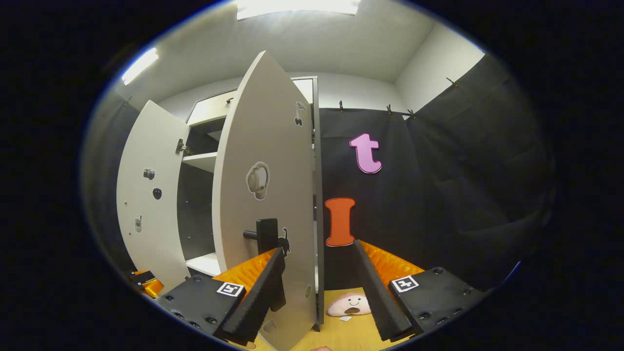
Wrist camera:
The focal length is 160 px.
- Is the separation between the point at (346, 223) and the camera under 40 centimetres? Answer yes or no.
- No.
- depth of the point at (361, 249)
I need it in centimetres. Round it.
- Around 12 centimetres.
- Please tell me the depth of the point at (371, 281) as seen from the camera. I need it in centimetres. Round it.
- Around 7 centimetres.
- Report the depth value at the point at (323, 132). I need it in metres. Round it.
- Around 0.98 metres.
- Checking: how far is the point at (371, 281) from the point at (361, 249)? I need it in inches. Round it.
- Around 2 inches.
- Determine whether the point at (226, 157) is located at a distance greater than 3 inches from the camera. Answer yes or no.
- Yes.
